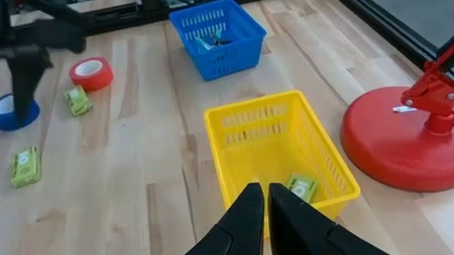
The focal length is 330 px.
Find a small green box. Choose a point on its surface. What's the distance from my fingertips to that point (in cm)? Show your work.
Where the fingertips would meet: pixel (271, 202), depth ≈ 10.9 cm
Small green box: pixel (25, 166), depth ≈ 39.0 cm
Ahead = object depth - fingertip depth = 39.0 - 10.9 = 28.1 cm
Right of the fingertips ≈ -26.7 cm
Down from the fingertips ≈ 0.6 cm
Total distance = √(ahead² + right² + down²) = √(28.1² + (-26.7)² + 0.6²) = 38.8 cm
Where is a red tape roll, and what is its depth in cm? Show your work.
Position in the image: (91, 72)
Opposite edges: (73, 82), (109, 66)
Apparent span = √((109 - 73)² + (82 - 66)²) = 39 px
Physical span ≈ 5.7 cm
Depth = focal length · physical span / apparent span = 330 · 5.7 / 39 = 48.2 cm
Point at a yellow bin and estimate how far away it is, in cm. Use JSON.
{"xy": [269, 141], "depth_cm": 38.9}
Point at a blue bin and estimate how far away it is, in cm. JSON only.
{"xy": [216, 16], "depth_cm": 55.3}
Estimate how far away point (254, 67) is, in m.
0.501
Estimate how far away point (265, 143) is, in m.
0.388
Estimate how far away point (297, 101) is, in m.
0.361
